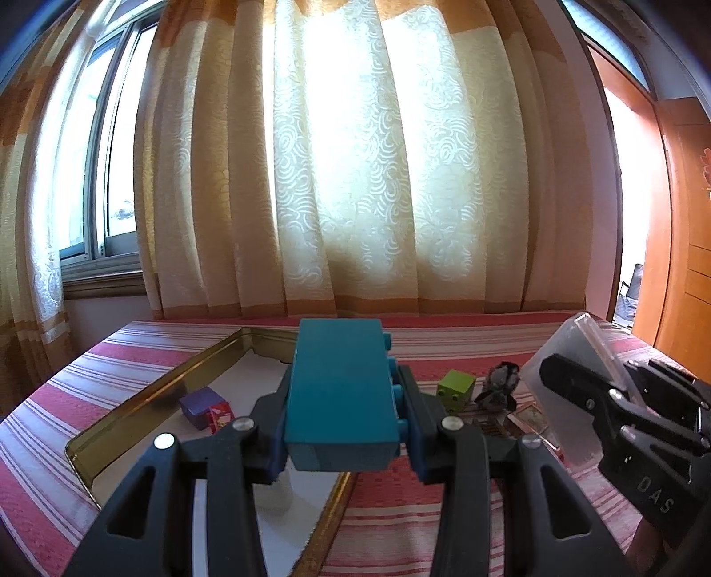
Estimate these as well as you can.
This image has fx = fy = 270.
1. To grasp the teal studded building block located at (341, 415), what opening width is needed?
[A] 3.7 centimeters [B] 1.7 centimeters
[A] 3.7 centimeters
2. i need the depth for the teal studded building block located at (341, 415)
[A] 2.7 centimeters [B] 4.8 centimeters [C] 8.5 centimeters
[C] 8.5 centimeters
